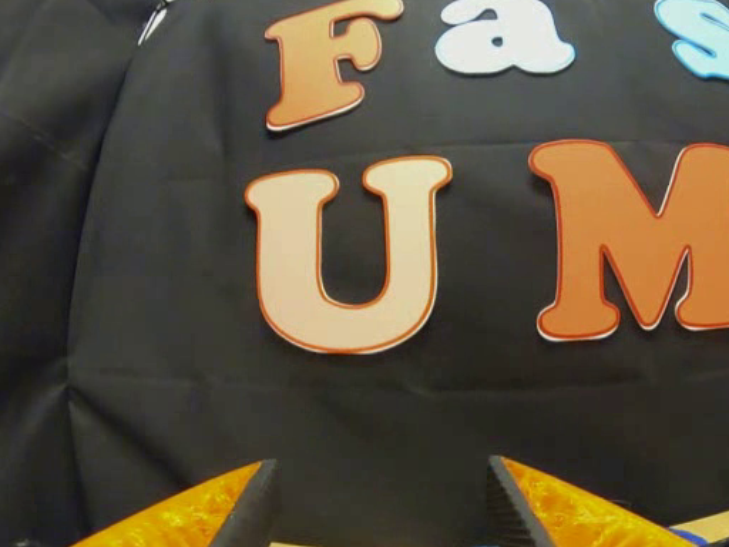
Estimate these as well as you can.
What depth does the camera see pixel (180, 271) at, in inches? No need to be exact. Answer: around 27 in
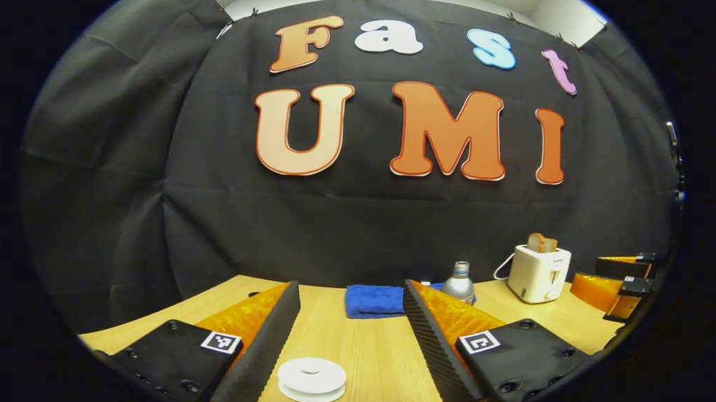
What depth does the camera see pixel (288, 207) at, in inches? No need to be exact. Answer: around 25 in
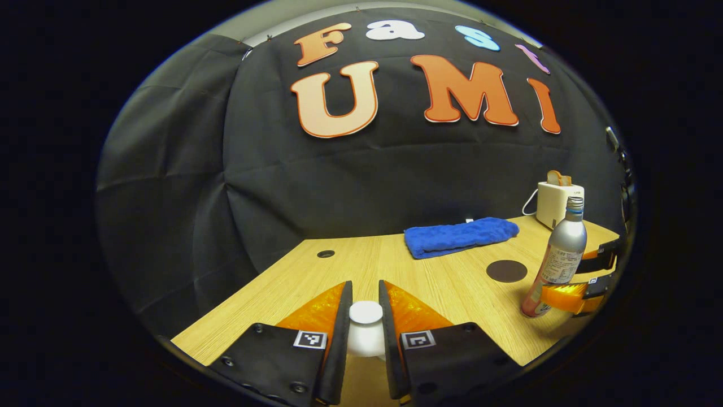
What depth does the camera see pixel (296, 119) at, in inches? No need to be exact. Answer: around 21 in
